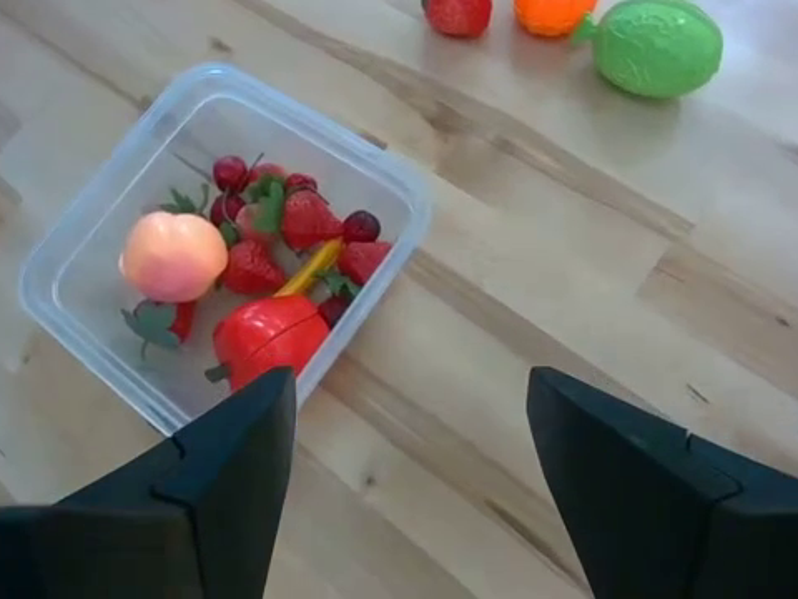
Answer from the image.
Coming at the tupperware at (70,250) from the side nearest the gripper: is that from the left or right in the image? Answer in JSON. -> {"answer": "right"}
If the left and right halves of the photo were swapped, would the peach-pink fruit at (172,255) end up in the right half? Answer in JSON. -> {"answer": "yes"}
